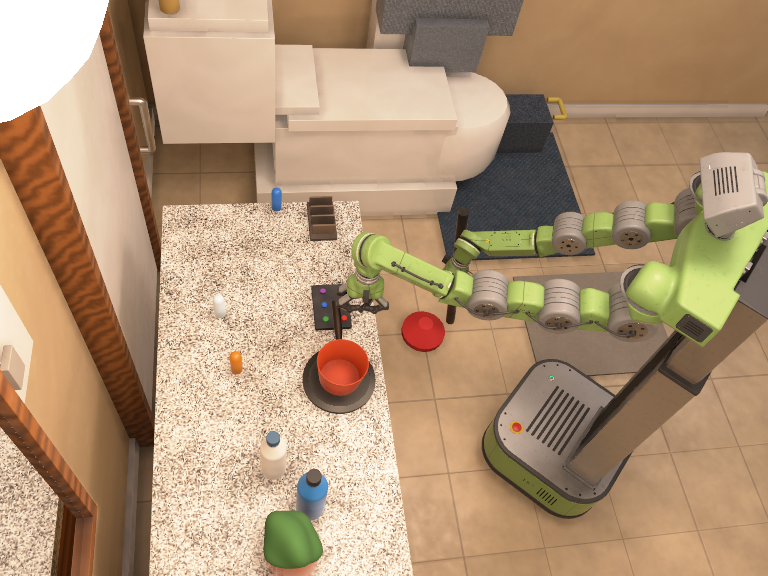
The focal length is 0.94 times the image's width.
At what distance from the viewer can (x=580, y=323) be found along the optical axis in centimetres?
170.1

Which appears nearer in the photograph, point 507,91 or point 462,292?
point 462,292

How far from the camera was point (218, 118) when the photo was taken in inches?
107.71

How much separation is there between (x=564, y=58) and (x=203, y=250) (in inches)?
88.00

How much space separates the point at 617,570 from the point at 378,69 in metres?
2.130

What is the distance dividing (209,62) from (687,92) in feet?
8.413

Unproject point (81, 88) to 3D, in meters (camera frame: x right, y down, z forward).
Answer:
(-0.741, -0.489, 1.778)

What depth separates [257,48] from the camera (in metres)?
2.492

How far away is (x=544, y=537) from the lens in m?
2.610

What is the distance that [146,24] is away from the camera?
95.54 inches

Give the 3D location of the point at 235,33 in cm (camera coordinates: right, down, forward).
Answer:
(-50.3, -86.1, 245.6)

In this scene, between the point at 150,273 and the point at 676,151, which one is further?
the point at 676,151

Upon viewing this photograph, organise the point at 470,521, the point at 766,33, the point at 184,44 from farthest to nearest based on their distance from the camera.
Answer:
the point at 766,33
the point at 470,521
the point at 184,44

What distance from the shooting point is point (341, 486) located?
1.740 meters

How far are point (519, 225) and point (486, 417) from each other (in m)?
0.984

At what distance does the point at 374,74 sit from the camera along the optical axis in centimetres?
297.9

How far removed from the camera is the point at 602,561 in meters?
2.589

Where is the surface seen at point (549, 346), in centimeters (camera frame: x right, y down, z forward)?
(69.2, 24.5, 303.6)

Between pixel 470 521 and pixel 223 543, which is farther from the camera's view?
pixel 470 521

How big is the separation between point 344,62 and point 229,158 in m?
0.764

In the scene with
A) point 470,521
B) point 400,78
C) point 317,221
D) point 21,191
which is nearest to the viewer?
point 21,191

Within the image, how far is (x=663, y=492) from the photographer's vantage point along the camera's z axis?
2759 mm

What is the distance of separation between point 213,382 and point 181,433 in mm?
152
